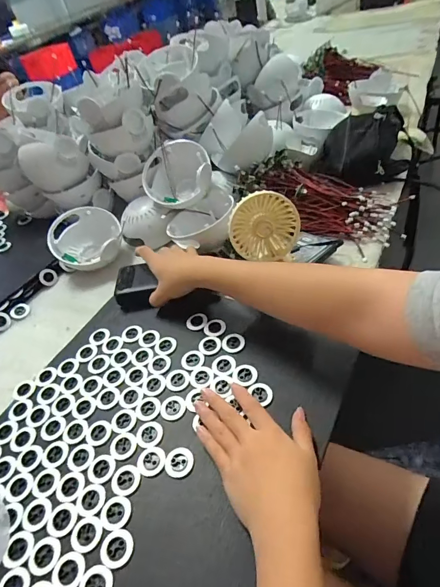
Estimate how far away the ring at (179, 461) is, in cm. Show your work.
Endpoints: (179, 447), (179, 479)
True span ≈ 3.1 cm
Span in pixels = 479 − 447 = 32 px
Focal length ≈ 380 px
Distance = focal length × true span ÷ span in pixels = 380 × 3.1 ÷ 32 = 36.8 cm
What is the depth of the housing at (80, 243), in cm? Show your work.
Endpoints: (46, 238), (122, 238)
True span ≈ 13.0 cm
Span in pixels = 122 − 46 = 76 px
Distance = focal length × true span ÷ span in pixels = 380 × 13.0 ÷ 76 = 65.0 cm
